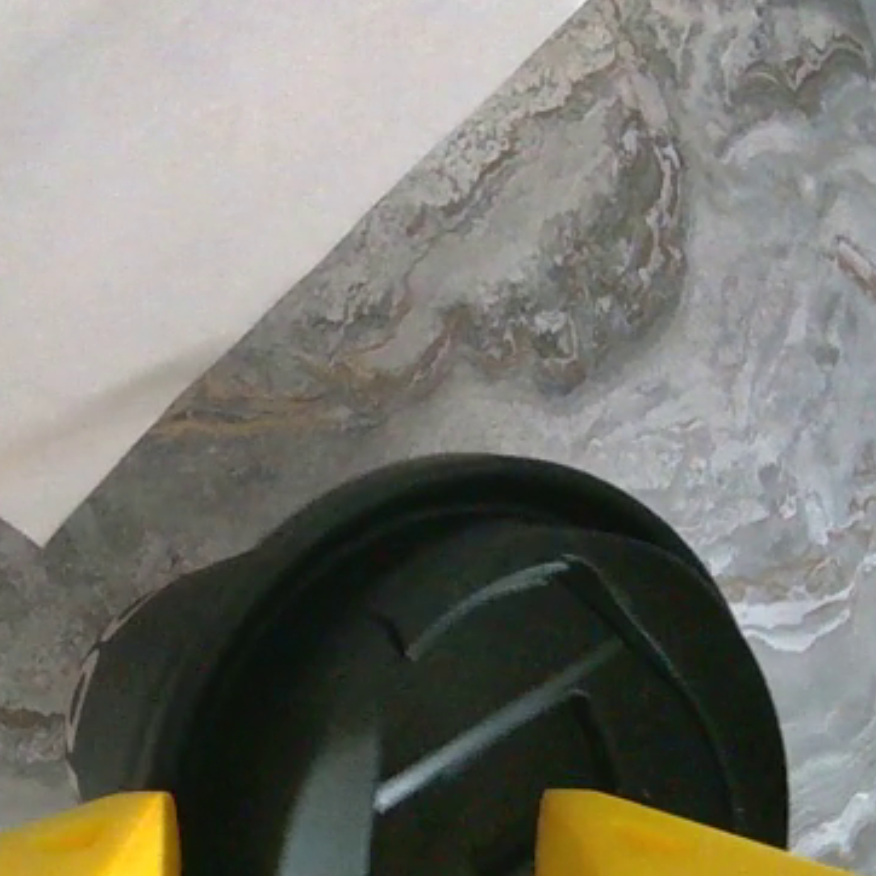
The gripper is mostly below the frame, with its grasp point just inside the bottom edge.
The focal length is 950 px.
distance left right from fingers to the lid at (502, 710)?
The left/right displacement of the lid at (502, 710) relative to the tool tip is 1.6 cm right.
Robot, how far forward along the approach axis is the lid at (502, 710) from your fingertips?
The axial distance from the jaws to the lid at (502, 710) is 1.5 cm.
